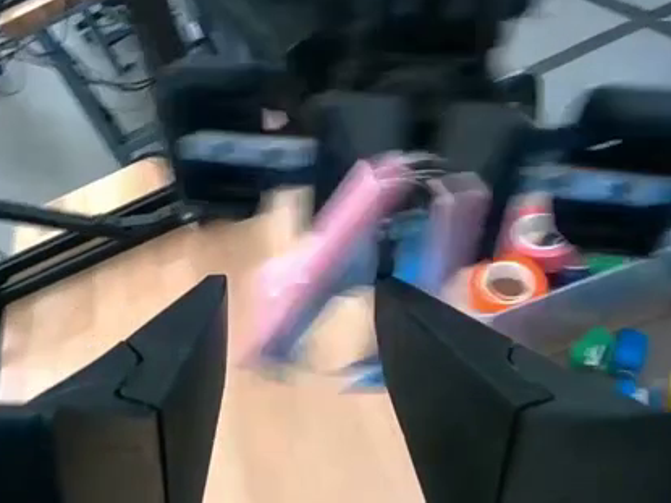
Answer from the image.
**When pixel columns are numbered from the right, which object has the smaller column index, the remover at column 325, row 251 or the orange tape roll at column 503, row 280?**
the orange tape roll

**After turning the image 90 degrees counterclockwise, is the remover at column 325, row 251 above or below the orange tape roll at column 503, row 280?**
below

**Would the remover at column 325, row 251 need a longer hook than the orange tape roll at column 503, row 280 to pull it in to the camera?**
no

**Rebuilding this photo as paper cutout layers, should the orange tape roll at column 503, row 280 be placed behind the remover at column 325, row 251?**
yes

